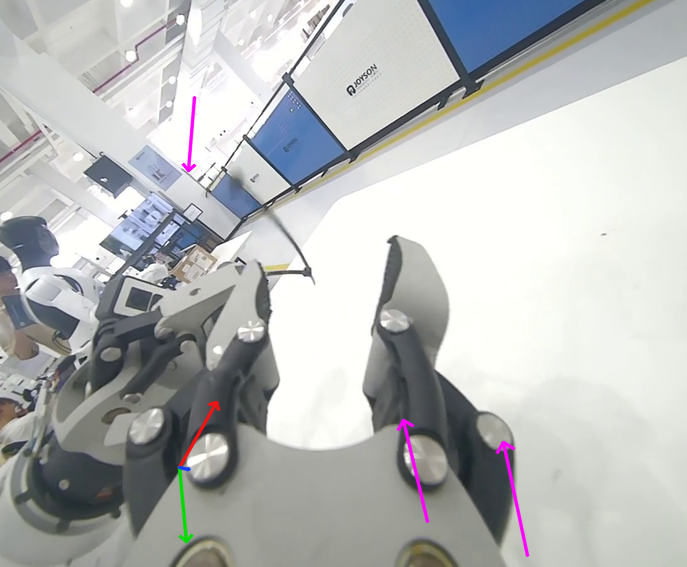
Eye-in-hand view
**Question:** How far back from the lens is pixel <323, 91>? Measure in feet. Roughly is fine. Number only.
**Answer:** 8

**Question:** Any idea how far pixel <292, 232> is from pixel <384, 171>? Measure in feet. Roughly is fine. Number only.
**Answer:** 3

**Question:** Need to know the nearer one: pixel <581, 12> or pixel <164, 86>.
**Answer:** pixel <581, 12>

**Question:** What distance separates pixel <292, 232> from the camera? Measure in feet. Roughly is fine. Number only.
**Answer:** 9

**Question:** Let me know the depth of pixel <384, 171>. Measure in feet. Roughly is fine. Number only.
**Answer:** 7

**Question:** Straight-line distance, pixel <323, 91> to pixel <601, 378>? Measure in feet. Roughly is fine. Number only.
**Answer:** 10

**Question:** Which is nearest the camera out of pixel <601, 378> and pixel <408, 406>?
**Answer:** pixel <408, 406>

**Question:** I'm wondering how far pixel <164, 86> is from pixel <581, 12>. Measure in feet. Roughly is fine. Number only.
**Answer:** 19

